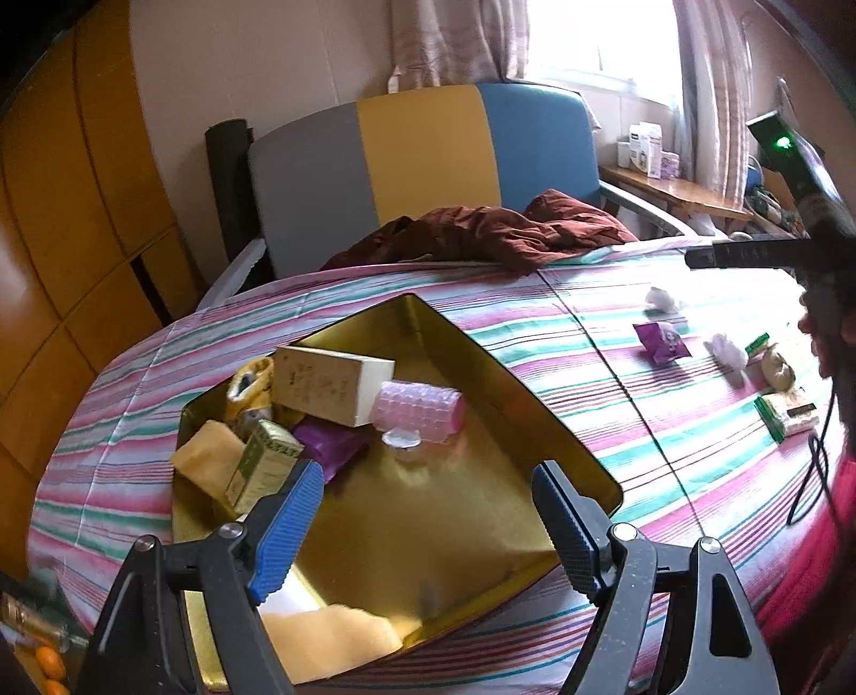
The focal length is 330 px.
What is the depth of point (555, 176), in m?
0.849
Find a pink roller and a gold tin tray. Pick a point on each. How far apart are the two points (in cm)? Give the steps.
Pink roller: at (432, 411), depth ≈ 24.4 cm
Gold tin tray: at (429, 541), depth ≈ 20.3 cm
Offset across the image ≈ 8.6 cm
Depth offset = 24.4 - 20.3 = 4.1 cm
Straight-line distance = √(offset across the image² + depth offset²) = √(8.6² + 4.1²) = 9.5 cm
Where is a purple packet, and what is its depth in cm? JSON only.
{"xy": [664, 346], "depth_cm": 27.1}
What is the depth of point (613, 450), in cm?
22.3
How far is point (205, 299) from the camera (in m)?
0.643
